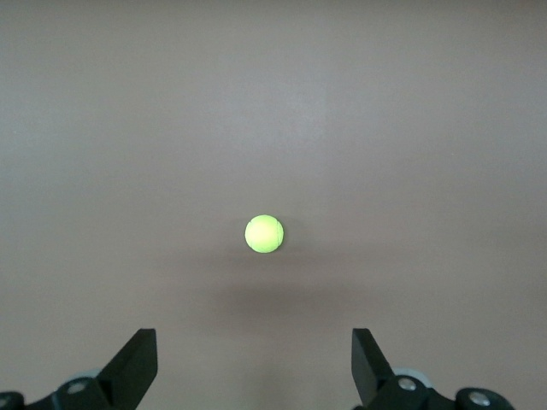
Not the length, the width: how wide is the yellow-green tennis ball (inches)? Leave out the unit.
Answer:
2.5
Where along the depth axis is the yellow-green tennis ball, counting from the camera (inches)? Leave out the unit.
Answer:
22.1
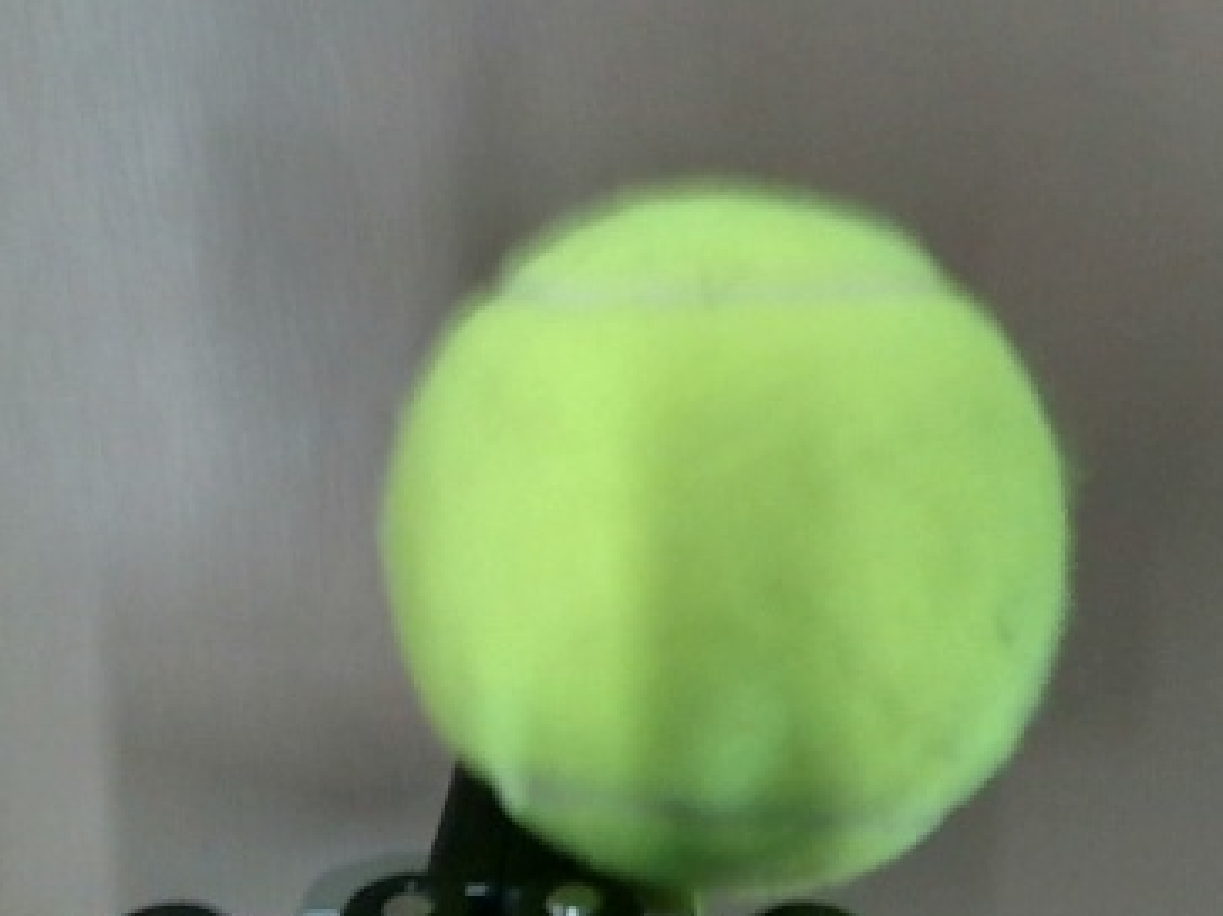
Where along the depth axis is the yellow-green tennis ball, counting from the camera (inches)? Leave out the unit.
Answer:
4.5
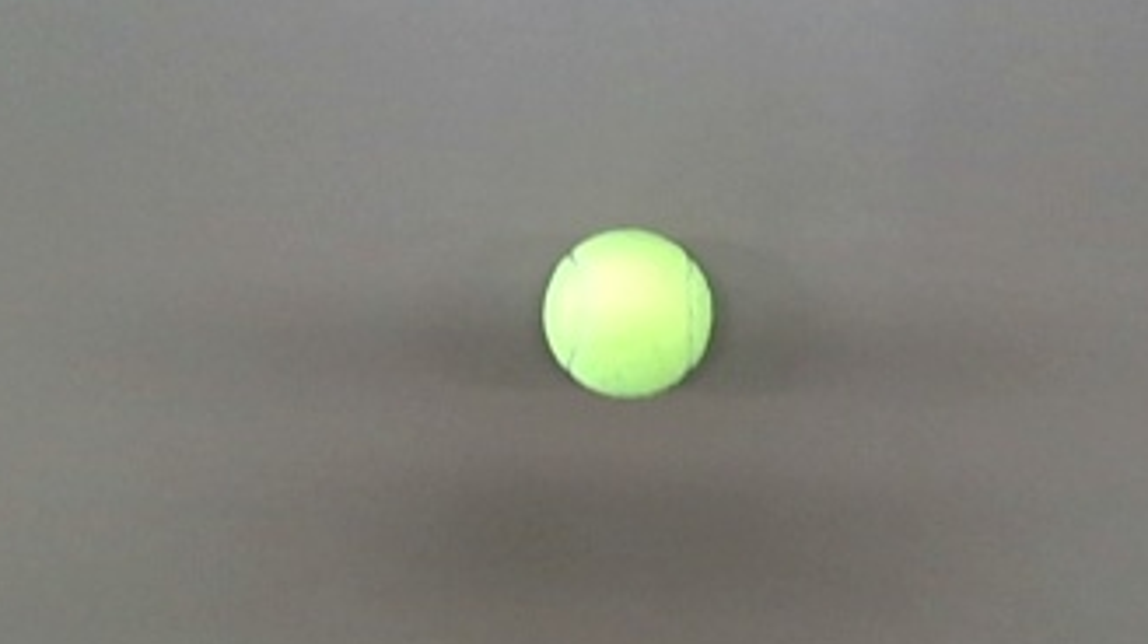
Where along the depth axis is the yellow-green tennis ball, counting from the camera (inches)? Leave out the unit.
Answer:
20.5
